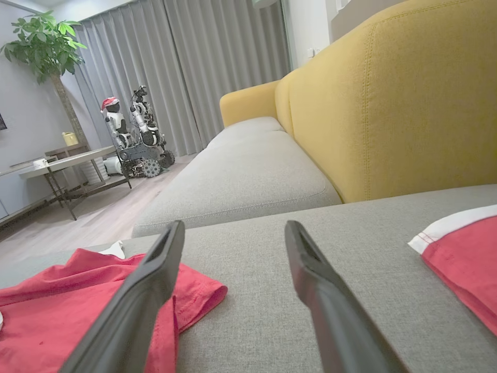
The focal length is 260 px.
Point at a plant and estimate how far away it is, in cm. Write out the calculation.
Pixel: (45, 47)
Endpoints: (6, 57), (72, 37)
Size in pixels = sqrt((72 - 6)**2 + (57 - 37)**2) = 69 px
Actual size ~ 71.0 cm
Distance from the camera = focal length * actual size / size in pixels = 260 * 71.0 / 69 = 267.5 cm
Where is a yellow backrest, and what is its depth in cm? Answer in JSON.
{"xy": [404, 95], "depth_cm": 45.1}
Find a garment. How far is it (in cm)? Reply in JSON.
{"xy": [52, 306], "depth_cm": 29.0}
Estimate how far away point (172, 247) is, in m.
0.095
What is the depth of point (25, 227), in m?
2.196
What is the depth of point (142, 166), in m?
2.923
